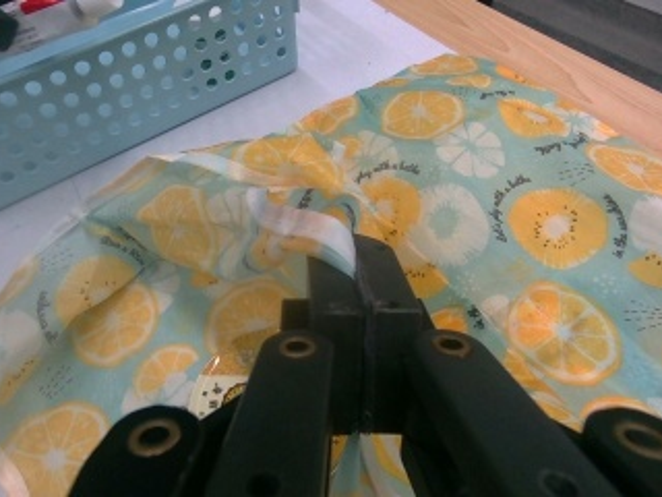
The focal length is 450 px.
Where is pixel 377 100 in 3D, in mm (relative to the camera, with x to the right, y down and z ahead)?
(31, -99, 304)

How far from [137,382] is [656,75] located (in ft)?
5.195

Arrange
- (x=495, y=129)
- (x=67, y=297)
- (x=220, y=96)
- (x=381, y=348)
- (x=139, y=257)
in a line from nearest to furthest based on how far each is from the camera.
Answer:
(x=381, y=348) < (x=67, y=297) < (x=139, y=257) < (x=495, y=129) < (x=220, y=96)

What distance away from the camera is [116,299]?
0.241 m

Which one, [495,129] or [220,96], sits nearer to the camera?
[495,129]

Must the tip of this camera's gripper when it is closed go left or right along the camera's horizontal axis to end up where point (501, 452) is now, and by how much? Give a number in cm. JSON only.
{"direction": "right", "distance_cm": 1.7}

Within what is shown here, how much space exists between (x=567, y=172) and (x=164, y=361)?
0.238 metres

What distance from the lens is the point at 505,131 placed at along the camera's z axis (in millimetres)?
271

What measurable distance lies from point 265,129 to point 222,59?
56 mm

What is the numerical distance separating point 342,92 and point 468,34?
0.151m

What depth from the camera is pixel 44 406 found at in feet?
0.690

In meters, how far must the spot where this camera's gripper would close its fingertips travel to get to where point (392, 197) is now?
0.156

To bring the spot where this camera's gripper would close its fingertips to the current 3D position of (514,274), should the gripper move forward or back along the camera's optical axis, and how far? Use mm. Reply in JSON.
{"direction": "forward", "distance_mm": 119}

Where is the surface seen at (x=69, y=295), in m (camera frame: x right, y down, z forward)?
(-0.130, 0.023, 0.215)

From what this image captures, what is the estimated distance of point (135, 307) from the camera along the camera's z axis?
0.788ft

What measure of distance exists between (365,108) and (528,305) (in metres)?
0.162

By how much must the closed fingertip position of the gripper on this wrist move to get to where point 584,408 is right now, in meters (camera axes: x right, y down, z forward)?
(0.107, 0.063, 0.088)

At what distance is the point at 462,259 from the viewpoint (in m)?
0.236

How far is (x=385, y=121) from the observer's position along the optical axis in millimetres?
289

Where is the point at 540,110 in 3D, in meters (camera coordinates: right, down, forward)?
(0.129, -0.085, 0.283)

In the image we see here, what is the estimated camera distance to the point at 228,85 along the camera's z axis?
0.327 metres

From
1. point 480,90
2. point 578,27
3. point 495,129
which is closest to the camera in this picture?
point 495,129

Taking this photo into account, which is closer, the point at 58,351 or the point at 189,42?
the point at 58,351

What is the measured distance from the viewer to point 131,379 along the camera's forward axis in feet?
0.711

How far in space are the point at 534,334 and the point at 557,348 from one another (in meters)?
0.011

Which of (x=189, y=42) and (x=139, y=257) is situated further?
(x=189, y=42)

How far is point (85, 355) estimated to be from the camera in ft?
0.736
